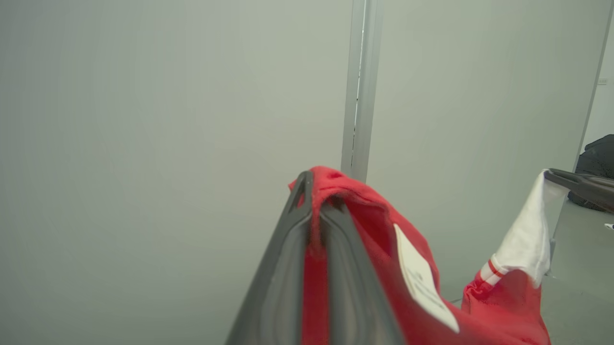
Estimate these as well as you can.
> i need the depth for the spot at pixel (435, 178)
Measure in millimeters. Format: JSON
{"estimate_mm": 665}
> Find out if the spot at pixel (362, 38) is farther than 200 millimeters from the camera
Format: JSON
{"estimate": true}
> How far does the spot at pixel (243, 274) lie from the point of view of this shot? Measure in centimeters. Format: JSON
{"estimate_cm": 51.5}
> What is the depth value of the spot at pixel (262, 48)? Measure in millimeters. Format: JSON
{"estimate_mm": 436}
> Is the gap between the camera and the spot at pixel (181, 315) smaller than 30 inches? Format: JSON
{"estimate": true}
